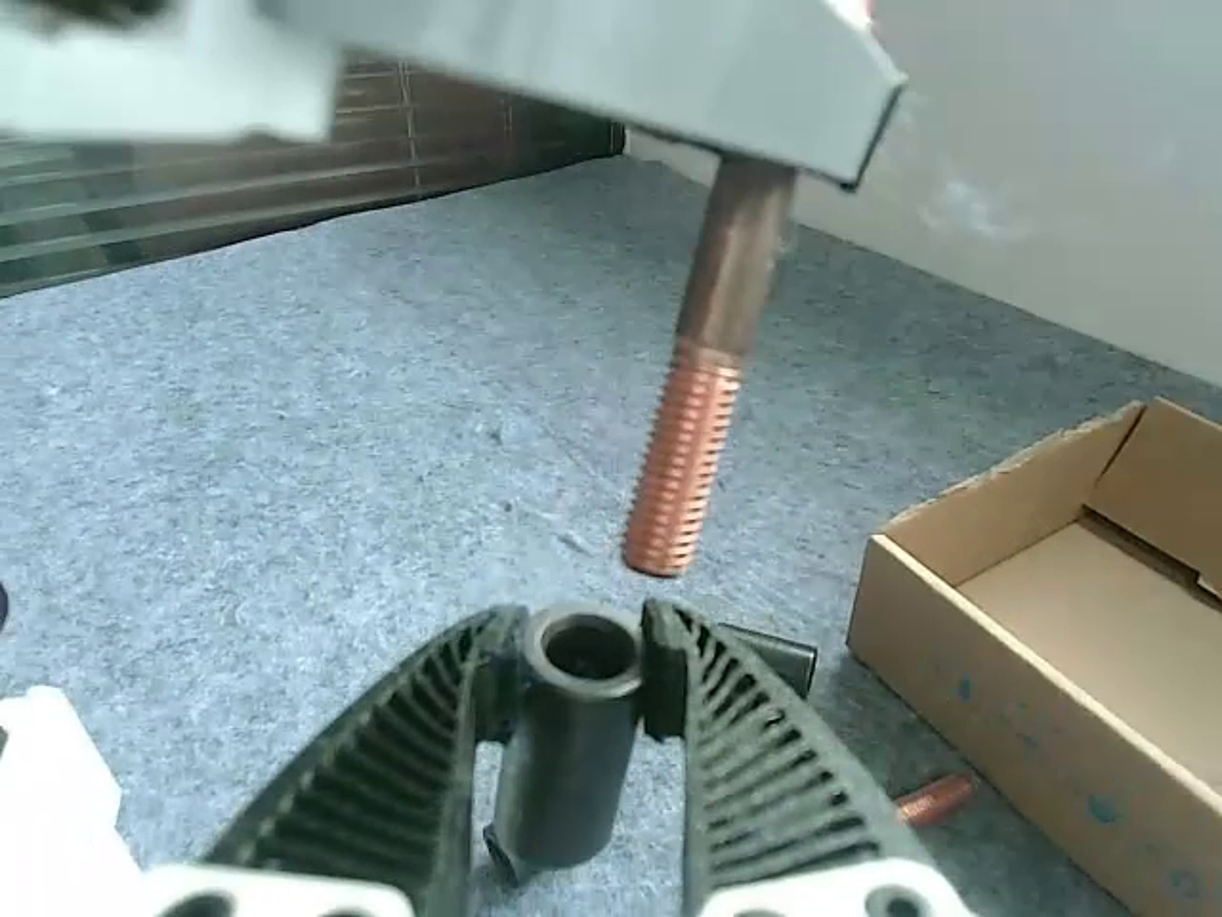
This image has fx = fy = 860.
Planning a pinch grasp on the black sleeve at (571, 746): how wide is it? 17 millimeters
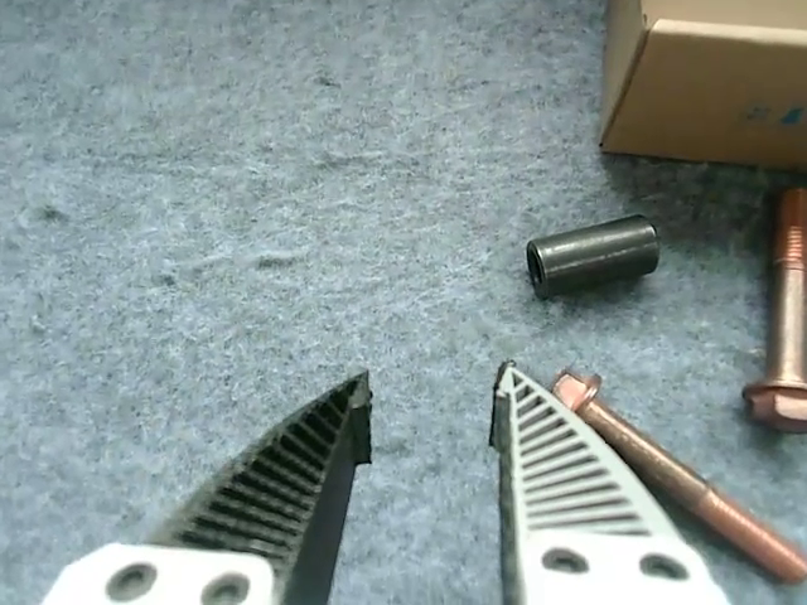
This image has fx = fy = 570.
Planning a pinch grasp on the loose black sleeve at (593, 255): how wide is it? 17 millimeters
